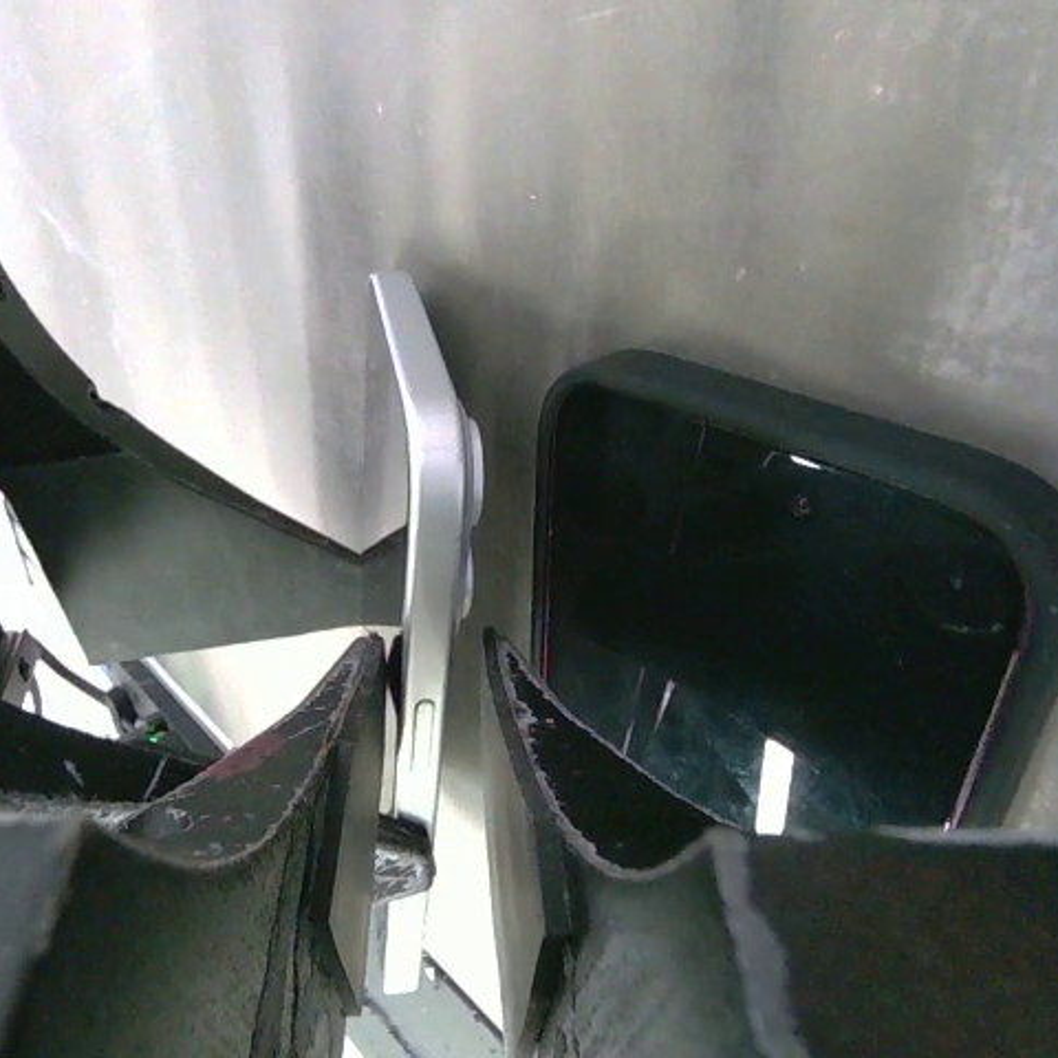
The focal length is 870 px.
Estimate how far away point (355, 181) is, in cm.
17.2
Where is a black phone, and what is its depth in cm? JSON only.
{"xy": [816, 607], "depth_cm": 10.8}
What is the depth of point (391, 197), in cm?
16.5
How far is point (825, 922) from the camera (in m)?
0.032
